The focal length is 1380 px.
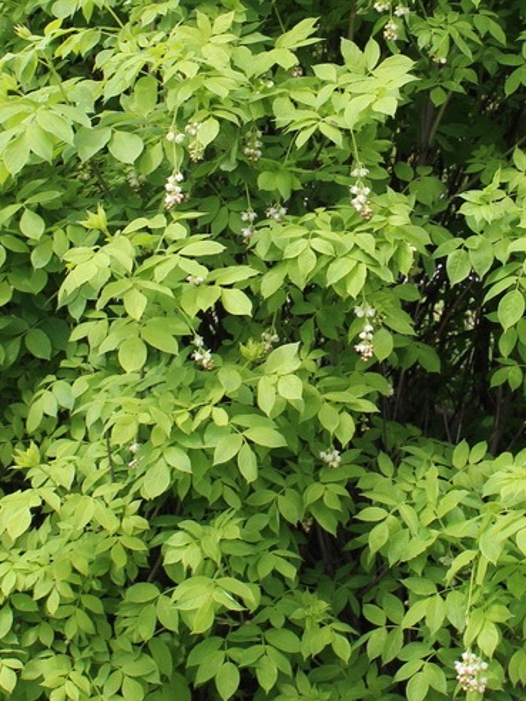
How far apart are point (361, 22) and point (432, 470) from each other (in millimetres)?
1024

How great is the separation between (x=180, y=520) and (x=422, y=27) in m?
1.07

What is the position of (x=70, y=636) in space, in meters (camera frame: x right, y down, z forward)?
(-0.36, 0.54, 2.70)

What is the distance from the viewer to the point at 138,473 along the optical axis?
2.59 meters

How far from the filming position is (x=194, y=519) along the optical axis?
2.77 m

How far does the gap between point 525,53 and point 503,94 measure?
187mm

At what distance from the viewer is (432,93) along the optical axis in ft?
9.19

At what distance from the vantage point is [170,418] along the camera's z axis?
2485 millimetres

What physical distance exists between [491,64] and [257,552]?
111cm

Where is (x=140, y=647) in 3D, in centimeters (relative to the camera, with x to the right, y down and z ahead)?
(-24, 58, 278)

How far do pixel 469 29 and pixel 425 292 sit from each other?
697 mm

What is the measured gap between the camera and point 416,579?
2672mm

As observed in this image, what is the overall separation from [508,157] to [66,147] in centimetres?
101

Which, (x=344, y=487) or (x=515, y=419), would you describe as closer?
(x=344, y=487)

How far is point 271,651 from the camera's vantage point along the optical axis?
272cm

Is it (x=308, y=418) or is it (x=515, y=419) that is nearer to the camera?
(x=308, y=418)

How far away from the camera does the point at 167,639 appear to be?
109 inches

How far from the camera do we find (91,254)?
2478 mm

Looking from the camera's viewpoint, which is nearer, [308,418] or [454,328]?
[308,418]

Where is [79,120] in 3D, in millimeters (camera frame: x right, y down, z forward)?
(-345, -434, 2609)

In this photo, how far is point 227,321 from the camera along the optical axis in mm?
2805
